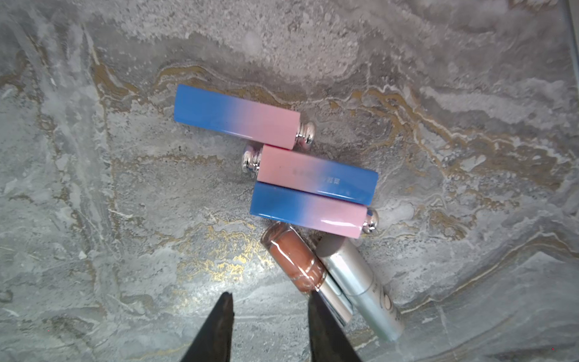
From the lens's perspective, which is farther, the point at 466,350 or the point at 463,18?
the point at 466,350

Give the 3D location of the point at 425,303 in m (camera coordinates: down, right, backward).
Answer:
(0.087, 0.103, -0.173)

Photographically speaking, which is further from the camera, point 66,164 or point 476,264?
point 476,264

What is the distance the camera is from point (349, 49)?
0.133 metres

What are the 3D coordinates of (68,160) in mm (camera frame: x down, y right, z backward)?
(-13, -148, -132)

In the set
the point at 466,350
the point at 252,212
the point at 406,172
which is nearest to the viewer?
the point at 252,212

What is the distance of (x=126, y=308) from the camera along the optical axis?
15.5 centimetres

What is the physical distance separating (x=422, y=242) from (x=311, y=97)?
0.124 meters

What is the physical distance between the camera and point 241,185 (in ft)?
0.472

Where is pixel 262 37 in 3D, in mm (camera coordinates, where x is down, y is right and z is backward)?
(-80, -17, -128)

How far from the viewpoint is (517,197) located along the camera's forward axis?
0.162m

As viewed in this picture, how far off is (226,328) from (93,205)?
0.134 metres

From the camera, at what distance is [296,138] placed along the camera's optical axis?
0.123 meters

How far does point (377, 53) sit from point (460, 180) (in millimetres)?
97

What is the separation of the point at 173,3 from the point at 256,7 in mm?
49

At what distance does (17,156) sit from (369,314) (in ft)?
0.838

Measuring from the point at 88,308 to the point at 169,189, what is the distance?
4.50 inches

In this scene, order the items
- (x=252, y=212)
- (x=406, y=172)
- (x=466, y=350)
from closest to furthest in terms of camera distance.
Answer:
(x=252, y=212), (x=406, y=172), (x=466, y=350)

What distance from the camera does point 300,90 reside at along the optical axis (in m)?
0.135

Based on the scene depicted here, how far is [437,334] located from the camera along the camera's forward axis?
179mm

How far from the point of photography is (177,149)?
13.6 centimetres

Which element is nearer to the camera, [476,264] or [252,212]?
[252,212]

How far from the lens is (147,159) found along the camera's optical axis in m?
0.136
